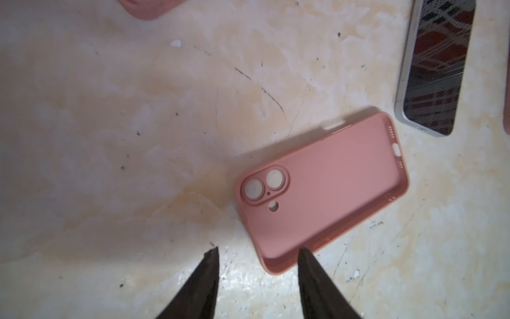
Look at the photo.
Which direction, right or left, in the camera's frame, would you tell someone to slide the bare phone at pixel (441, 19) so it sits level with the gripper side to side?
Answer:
left
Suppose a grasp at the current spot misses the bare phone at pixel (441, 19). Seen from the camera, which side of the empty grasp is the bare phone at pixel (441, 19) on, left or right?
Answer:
right
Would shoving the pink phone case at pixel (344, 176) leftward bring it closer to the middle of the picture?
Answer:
yes
